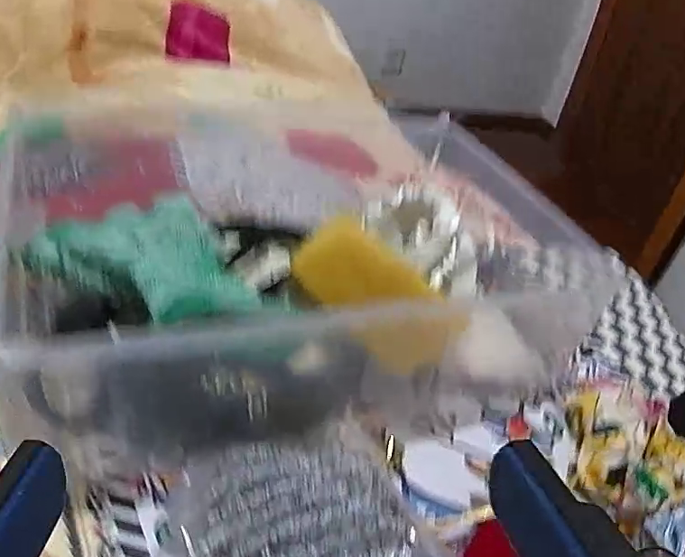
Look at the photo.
Compute the depth of the big tan quilt located at x=134, y=36 in camera coordinates. No need to be exact. Don't use digits.

Five hundred sixty-nine millimetres

Does the surface at x=373, y=356 appear deeper in the image than the surface at x=612, y=406?

No

depth of the yellow sponge
No need to be exact. Don't use digits.

Two hundred two millimetres

